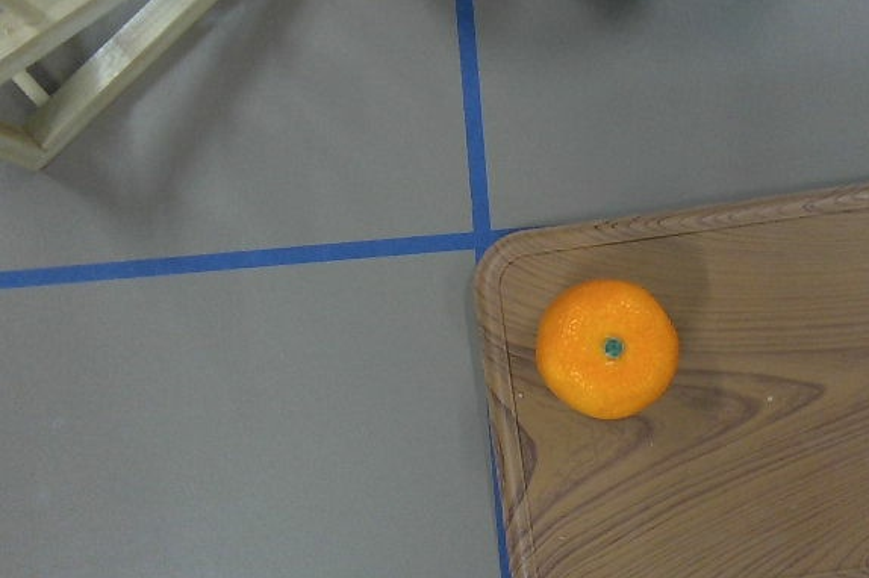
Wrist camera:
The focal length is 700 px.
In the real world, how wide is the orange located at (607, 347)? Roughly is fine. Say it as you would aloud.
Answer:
Seven centimetres.
